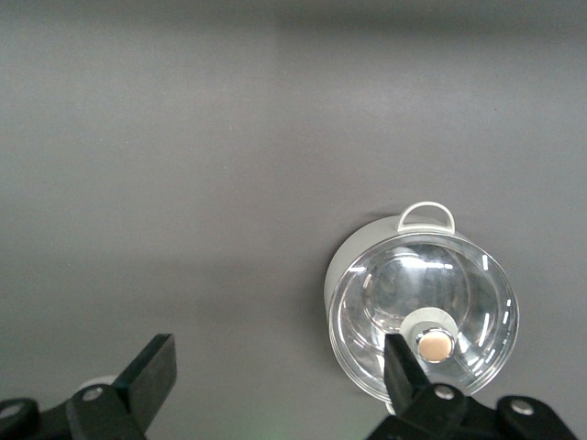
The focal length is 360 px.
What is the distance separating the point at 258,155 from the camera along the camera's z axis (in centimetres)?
56.1

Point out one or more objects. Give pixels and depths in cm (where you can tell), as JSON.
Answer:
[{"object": "glass lid", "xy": [422, 308]}, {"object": "grey pot", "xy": [347, 266], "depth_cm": 45.9}]

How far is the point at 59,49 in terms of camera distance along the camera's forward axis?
0.55 metres

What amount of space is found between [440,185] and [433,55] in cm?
19.3

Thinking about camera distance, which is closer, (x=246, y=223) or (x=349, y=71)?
(x=349, y=71)

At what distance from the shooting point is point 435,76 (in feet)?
1.72

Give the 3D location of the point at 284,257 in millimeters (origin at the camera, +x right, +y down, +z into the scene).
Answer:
(-18, 59, 586)

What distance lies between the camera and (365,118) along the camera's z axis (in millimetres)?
541

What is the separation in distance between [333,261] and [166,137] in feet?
1.08

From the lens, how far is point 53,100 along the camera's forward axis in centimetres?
56.6

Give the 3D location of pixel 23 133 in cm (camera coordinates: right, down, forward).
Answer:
(-44.8, -14.5, 57.8)

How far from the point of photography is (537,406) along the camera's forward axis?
0.09 meters

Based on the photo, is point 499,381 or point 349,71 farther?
point 499,381

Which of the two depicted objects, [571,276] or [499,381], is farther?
[499,381]

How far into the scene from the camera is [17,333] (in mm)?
641

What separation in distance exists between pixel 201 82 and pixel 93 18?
0.19 metres

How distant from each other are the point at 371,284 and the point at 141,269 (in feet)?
1.26

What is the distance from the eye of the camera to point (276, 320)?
60.6 centimetres
